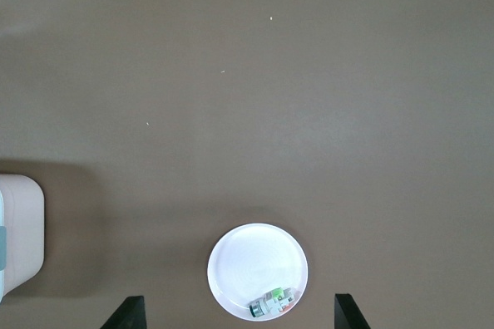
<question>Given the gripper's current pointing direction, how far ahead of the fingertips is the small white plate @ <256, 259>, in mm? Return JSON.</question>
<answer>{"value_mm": 426}</answer>
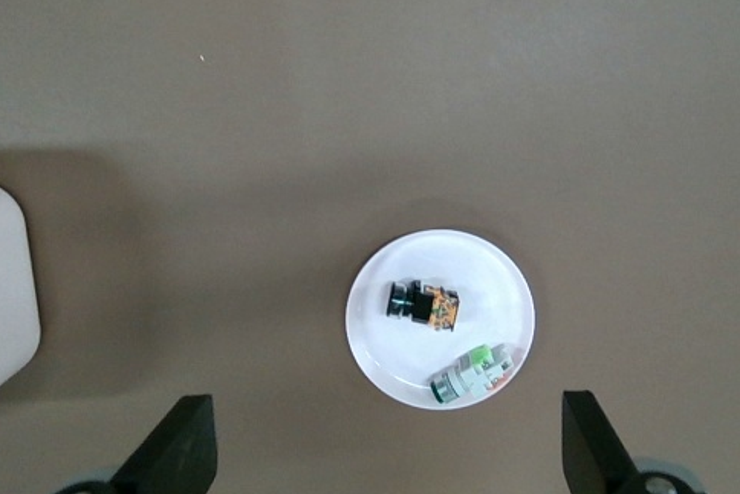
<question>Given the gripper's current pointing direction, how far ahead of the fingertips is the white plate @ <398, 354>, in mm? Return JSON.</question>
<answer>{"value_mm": 419}</answer>
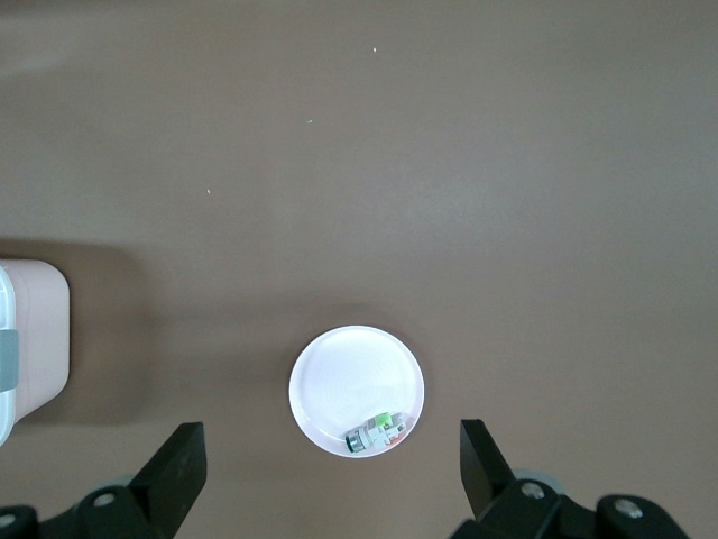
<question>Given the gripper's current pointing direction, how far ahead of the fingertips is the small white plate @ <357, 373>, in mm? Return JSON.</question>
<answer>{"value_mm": 427}</answer>
